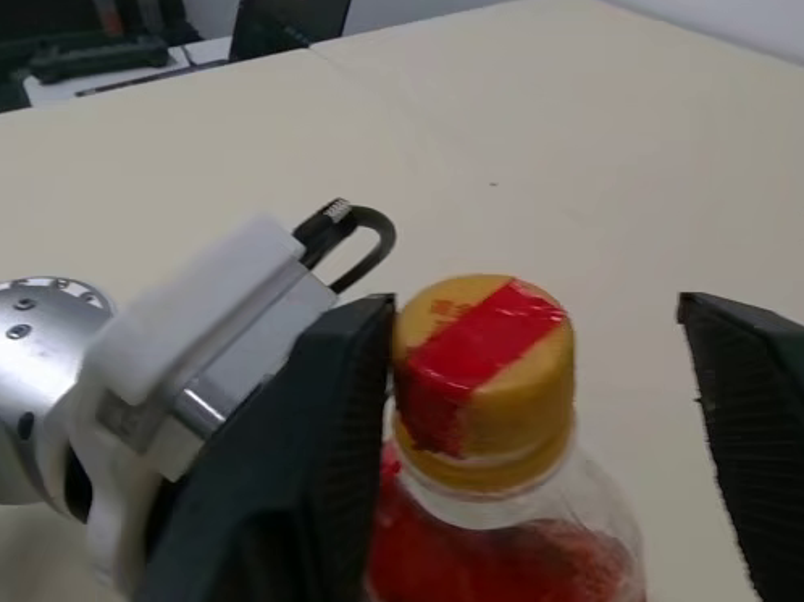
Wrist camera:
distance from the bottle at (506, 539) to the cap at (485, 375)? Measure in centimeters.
4.1 cm
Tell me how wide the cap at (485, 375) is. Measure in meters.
0.026 m
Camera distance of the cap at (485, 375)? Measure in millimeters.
88 mm
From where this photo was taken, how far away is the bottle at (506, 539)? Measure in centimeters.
11.2 cm
